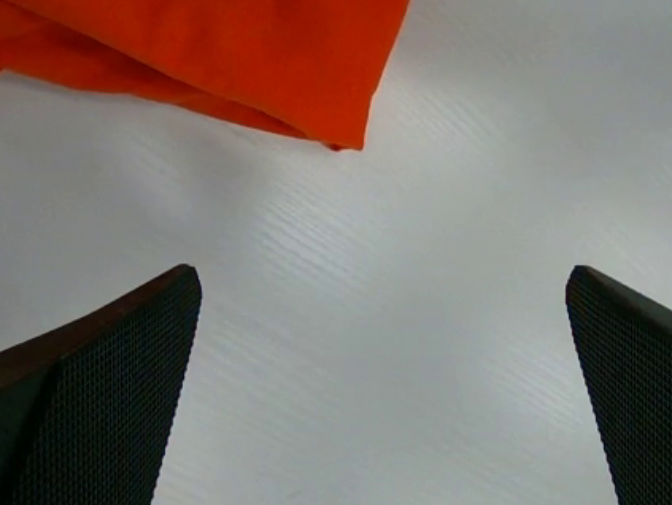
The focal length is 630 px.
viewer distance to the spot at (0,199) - 25.5 cm
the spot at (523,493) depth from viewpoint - 37.6 cm
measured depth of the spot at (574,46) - 32.8 cm
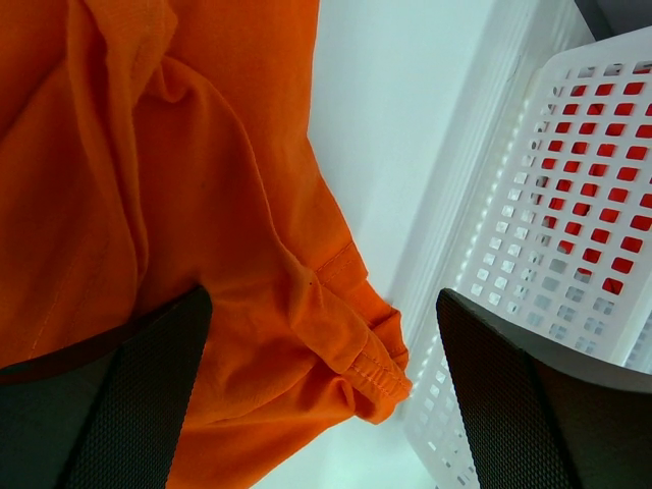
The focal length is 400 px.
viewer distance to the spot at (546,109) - 23.7 cm
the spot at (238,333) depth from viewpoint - 15.0 cm
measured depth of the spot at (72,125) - 10.6 cm
